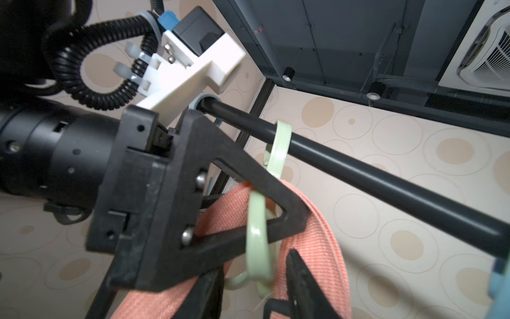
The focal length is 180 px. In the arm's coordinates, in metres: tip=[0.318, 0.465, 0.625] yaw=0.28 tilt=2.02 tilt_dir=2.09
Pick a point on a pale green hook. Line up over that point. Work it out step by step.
Pale green hook: at (256, 240)
Where the gripper would land: (255, 260)
Gap right in the picture ≈ -0.005 m
Gap up in the picture ≈ -0.011 m, after correcting for the viewing angle (in raw pixels, the point is above the landing spot)
Picture right, in the arm's axes = (cos(yaw), sin(yaw)) = (cos(0.28), sin(0.28)) = (0.961, 0.276)
Picture up, in the arm's axes = (-sin(yaw), cos(yaw)) = (-0.276, 0.961)
Move = gap right · picture right + gap up · picture up = -0.005 · (0.961, 0.276) + (-0.011) · (-0.276, 0.961) = (-0.002, -0.012) m
Target = tip + move = (0.318, 0.465) + (-0.002, -0.012) = (0.316, 0.453) m
Distance to move = √((-0.002)² + (-0.012)²) = 0.012 m
Lined up before the move (within 0.02 m)? 0.012 < 0.02, so yes
